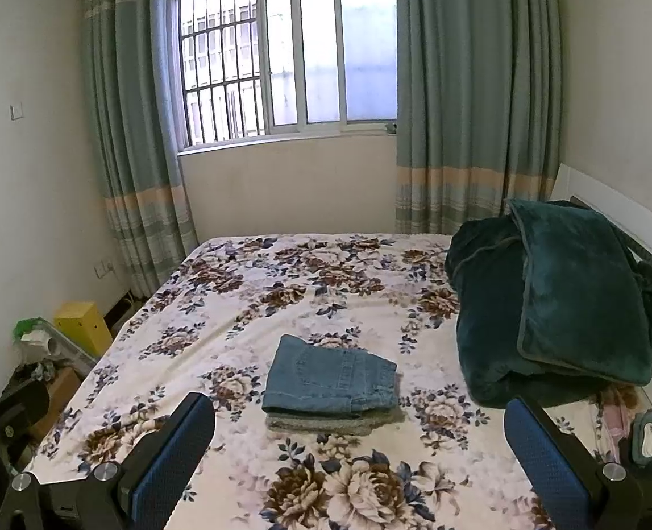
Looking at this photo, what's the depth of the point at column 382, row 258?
approx. 4.8 feet
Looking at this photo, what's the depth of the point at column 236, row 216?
approx. 6.7 feet
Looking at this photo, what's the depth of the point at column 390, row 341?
approx. 3.4 feet
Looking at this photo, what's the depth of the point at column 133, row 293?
approx. 7.6 feet
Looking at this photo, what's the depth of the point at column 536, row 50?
approx. 4.0 feet
